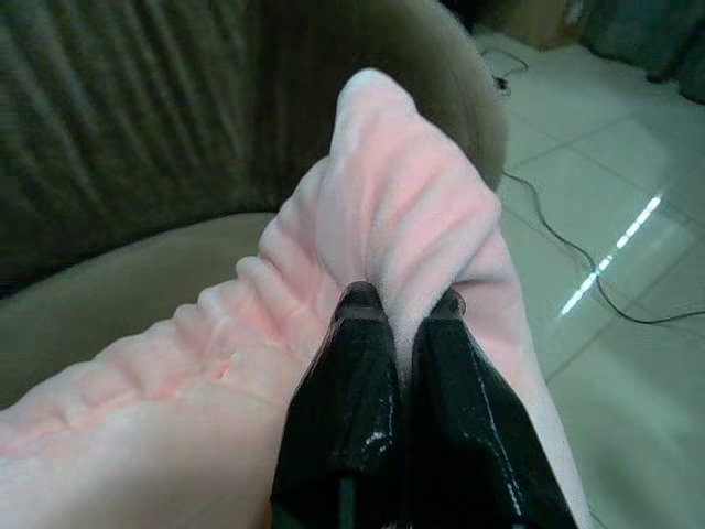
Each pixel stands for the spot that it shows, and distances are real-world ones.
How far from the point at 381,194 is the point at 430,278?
0.111 ft

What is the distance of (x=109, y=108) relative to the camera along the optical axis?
466 millimetres

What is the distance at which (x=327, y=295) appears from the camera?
120mm

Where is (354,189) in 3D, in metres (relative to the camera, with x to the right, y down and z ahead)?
(0.000, -0.020, 0.116)

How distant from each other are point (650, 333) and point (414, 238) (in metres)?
1.20

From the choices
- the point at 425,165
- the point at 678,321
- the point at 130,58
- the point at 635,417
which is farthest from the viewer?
the point at 678,321

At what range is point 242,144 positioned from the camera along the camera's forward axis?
55.7cm

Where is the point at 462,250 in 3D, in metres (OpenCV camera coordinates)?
(0.022, -0.003, 0.091)

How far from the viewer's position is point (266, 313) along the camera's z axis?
13.1cm

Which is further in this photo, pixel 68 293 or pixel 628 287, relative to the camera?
pixel 628 287

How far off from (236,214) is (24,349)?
284 mm

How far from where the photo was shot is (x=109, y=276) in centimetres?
51.6

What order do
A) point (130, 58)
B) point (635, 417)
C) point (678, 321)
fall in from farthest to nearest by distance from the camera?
1. point (678, 321)
2. point (635, 417)
3. point (130, 58)

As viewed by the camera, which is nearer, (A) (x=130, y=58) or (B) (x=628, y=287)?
(A) (x=130, y=58)

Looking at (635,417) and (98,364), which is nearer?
(98,364)

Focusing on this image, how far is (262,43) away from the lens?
1.678ft

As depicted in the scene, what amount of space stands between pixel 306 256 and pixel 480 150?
0.45 metres

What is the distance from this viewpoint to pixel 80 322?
466 millimetres

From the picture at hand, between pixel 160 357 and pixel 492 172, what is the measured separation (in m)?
0.51

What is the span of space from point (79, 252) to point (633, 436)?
1004 mm

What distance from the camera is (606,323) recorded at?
1062 millimetres

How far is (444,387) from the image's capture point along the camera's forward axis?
0.06 m

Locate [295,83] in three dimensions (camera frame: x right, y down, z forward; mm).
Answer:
(-69, -214, 527)
